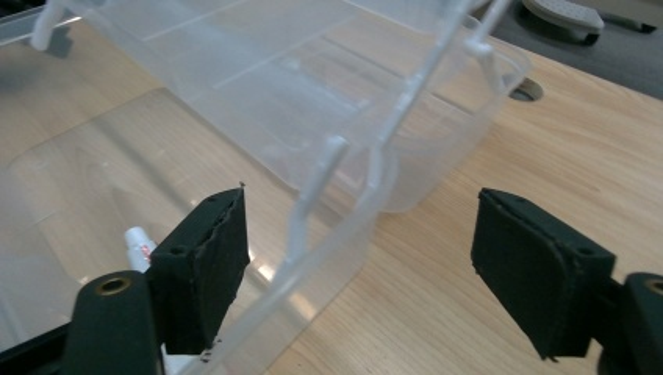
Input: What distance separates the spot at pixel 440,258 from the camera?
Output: Around 256 millimetres
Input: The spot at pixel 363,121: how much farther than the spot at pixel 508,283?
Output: Around 259 millimetres
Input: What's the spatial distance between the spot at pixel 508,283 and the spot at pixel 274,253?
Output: Around 193 millimetres
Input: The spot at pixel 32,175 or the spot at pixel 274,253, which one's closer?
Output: The spot at pixel 274,253
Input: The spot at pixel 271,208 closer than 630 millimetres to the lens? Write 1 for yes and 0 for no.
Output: 1
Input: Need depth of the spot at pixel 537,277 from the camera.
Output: Around 75 millimetres
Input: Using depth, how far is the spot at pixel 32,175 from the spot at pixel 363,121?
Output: Around 305 millimetres
